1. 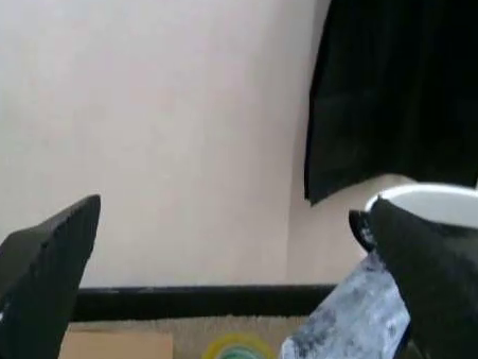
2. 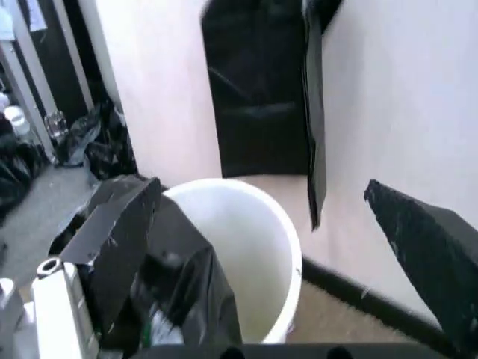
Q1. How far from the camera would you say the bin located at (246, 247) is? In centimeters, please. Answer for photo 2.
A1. It's 42 cm away.

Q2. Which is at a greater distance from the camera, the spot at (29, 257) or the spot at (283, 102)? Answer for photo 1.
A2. It would be the spot at (283, 102).

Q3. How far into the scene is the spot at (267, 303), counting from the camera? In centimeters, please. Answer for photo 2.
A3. It's 39 cm away.

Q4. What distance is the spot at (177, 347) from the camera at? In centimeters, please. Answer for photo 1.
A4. About 56 cm.

